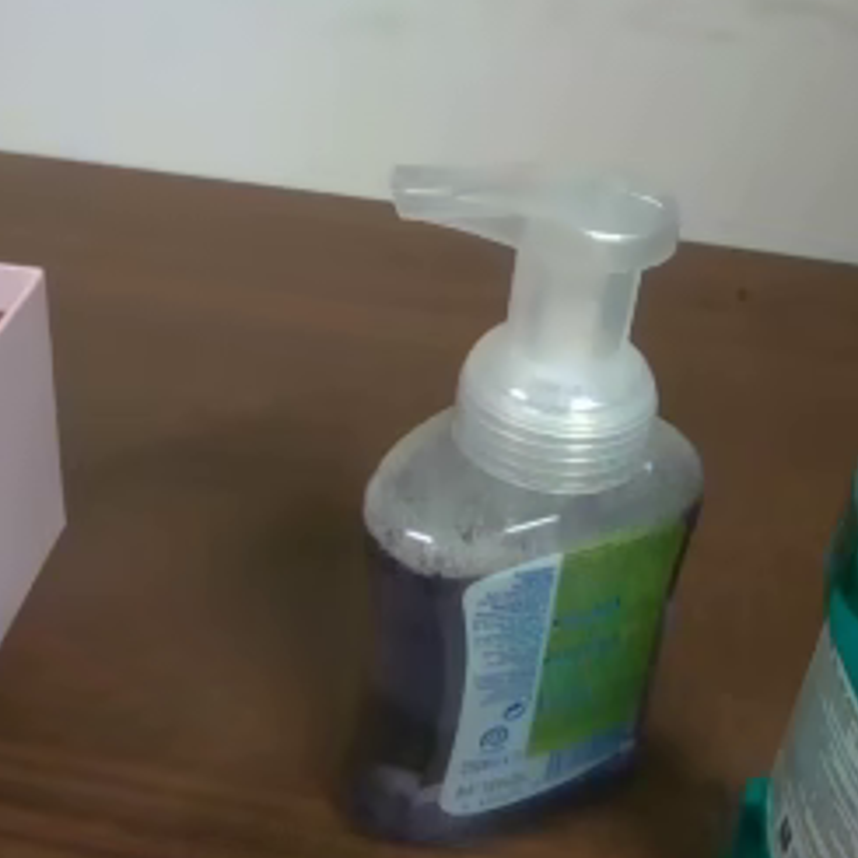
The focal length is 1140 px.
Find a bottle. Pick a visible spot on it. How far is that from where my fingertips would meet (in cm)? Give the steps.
Where the fingertips would meet: pixel (467, 756), depth ≈ 9.5 cm
Bottle: pixel (530, 499), depth ≈ 23.2 cm
Forward = object depth − fingertip depth = 23.2 − 9.5 = 13.7 cm
Right of the fingertips ≈ 1.3 cm
Down from the fingertips ≈ -0.2 cm
Total distance = √(forward² + right² + down²) = √(13.7² + 1.3² + (-0.2)²) = 13.8 cm
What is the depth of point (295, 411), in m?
0.44
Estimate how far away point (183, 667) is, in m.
0.32
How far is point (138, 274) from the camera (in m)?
0.52
